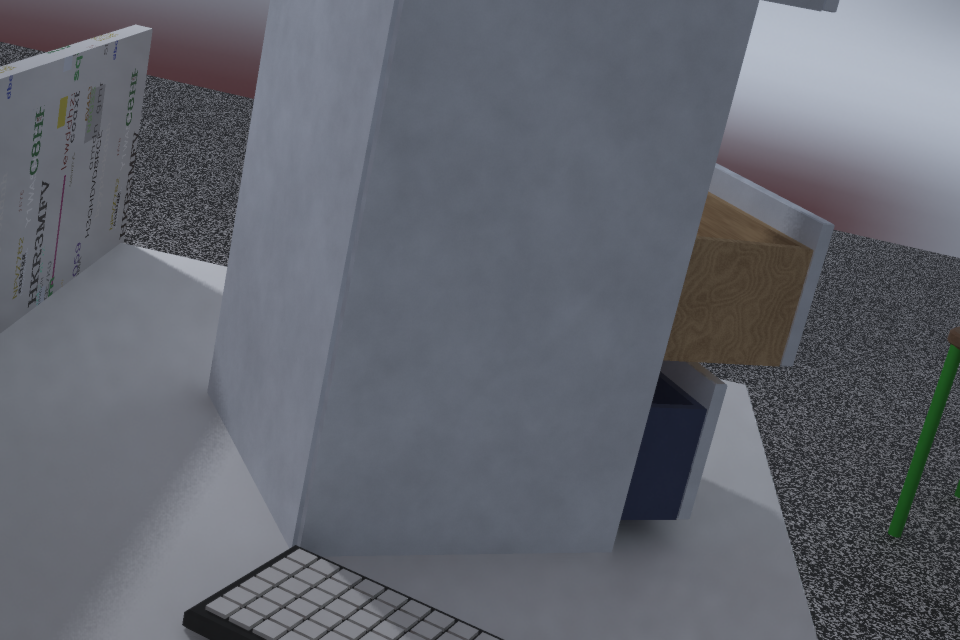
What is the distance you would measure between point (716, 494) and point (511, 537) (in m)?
0.284

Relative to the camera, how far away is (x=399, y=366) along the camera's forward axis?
1.018m

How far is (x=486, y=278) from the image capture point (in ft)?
3.341

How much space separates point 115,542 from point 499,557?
29.6cm

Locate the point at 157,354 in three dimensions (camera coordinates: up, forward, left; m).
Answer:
(-0.033, 1.356, 0.310)

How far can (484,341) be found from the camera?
3.404 feet

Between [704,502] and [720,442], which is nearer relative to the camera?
[704,502]

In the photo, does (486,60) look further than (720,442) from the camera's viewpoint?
No

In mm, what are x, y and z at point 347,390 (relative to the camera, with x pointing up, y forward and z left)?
(-50, 1009, 95)

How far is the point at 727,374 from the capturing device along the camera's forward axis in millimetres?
3769

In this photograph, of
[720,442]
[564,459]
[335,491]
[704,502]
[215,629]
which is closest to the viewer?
[215,629]

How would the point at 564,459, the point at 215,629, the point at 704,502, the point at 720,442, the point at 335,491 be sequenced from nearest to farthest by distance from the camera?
the point at 215,629 → the point at 335,491 → the point at 564,459 → the point at 704,502 → the point at 720,442

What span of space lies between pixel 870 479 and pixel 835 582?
611 mm

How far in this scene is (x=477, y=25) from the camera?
0.943 metres

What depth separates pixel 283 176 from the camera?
1121 mm

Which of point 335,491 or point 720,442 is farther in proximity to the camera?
point 720,442

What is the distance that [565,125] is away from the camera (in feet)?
3.271

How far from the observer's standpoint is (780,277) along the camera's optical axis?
1154 mm

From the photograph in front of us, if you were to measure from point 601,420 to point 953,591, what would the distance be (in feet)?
6.316

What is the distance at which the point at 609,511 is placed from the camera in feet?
3.750

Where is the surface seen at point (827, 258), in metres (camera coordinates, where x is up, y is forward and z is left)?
(0.233, 5.350, -1.319)

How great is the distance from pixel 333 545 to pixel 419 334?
17.6 centimetres

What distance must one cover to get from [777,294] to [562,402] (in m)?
0.214
